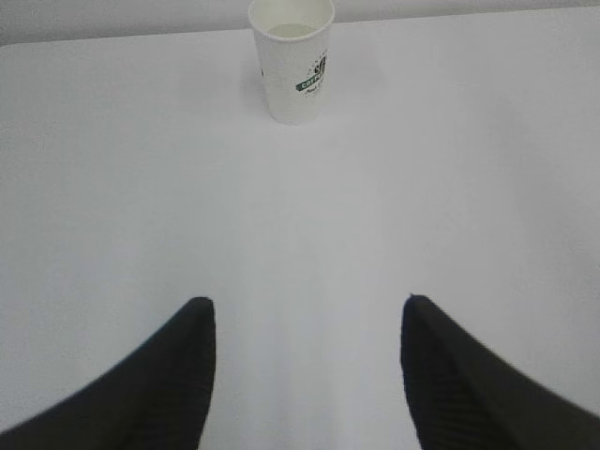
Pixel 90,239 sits 42.2 centimetres from the camera.
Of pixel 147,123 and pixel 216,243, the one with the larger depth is pixel 147,123.
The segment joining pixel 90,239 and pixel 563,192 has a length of 44.2 centimetres.
